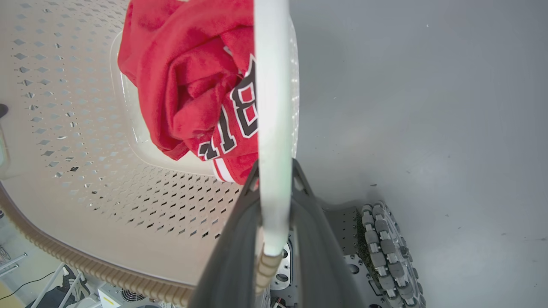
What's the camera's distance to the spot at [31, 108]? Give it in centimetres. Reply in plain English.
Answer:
Along the camera's viewing axis, the spot at [31, 108] is 22.1 centimetres out.
